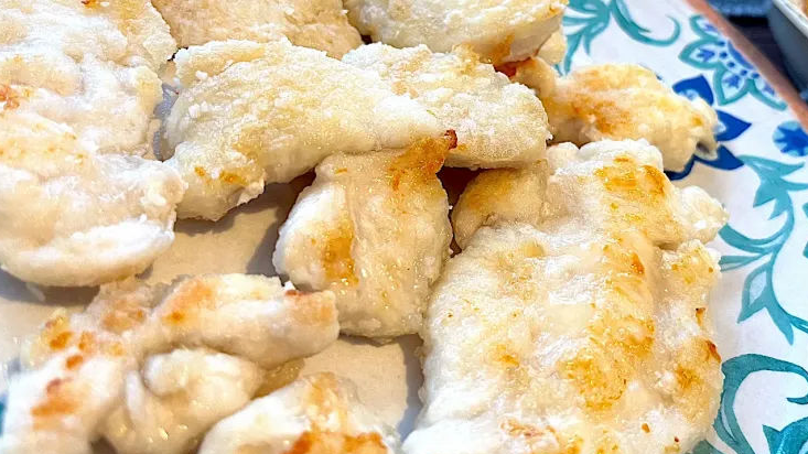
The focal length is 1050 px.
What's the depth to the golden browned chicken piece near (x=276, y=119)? 0.262 m
